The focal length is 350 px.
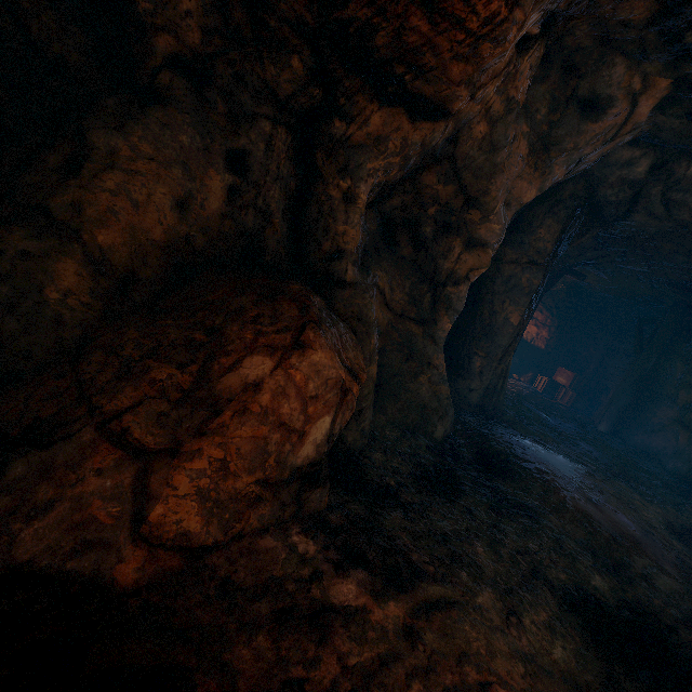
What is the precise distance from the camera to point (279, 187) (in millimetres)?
3291

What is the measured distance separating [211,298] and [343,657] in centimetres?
217

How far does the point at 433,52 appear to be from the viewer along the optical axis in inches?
96.6

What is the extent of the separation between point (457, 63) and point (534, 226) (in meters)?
4.46

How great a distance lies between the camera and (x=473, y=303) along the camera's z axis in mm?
6875

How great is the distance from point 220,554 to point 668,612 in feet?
12.5

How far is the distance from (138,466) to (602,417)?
46.0ft

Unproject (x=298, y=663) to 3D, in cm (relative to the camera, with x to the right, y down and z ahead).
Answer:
(-20, 137, 150)

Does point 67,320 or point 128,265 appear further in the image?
point 128,265

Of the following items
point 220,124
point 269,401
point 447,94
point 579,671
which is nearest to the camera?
point 269,401

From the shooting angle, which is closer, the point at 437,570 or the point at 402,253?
the point at 437,570

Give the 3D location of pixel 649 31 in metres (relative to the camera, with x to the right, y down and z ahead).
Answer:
(2.85, -2.95, 3.25)

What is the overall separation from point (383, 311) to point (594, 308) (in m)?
13.9

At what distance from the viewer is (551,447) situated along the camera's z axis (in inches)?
253

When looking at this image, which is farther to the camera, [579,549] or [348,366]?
[579,549]

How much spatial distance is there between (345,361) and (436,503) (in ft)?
5.66

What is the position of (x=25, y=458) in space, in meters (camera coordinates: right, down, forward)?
(-1.47, 0.52, 1.59)

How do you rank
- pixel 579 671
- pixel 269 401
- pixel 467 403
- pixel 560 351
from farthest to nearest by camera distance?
pixel 560 351 > pixel 467 403 > pixel 579 671 > pixel 269 401

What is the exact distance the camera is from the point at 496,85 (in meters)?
3.22

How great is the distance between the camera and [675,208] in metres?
5.71

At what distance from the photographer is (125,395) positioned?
1836mm

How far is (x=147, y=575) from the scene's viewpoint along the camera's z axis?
1593 mm

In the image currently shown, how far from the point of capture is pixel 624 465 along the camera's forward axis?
7848mm
